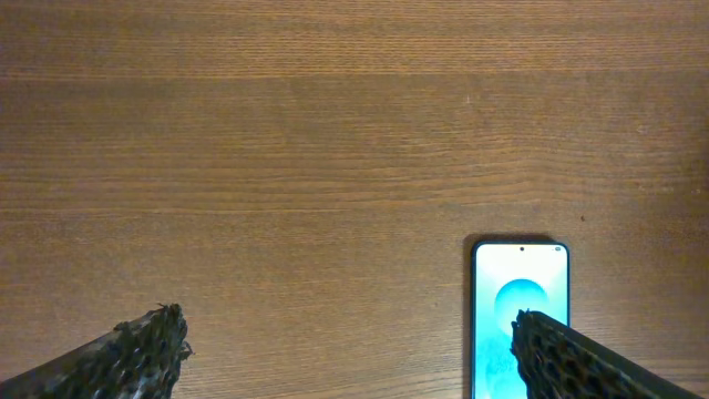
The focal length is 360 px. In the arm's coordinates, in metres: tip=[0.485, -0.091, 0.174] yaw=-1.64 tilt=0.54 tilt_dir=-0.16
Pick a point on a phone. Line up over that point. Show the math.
Phone: at (521, 269)
Spot straight below the gripper: (340, 263)
Gap right in the picture ≈ 0.140 m
Gap up in the picture ≈ -0.003 m
Picture right, in the arm's axes = (cos(yaw), sin(yaw)) = (cos(-1.64), sin(-1.64)) = (-0.069, -0.998)
Picture up, in the arm's axes = (-sin(yaw), cos(yaw)) = (0.998, -0.069)
Move = gap right × picture right + gap up × picture up = 0.140 × (-0.069, -0.998) + (-0.003) × (0.998, -0.069) = (-0.013, -0.140) m
Target = tip + move = (0.485, -0.091) + (-0.013, -0.140) = (0.472, -0.231) m
Length of the move = √((-0.013)² + (-0.140)²) = 0.141 m
Lined up to begin with (within 0.02 m)? 0.141 ≥ 0.02, so no
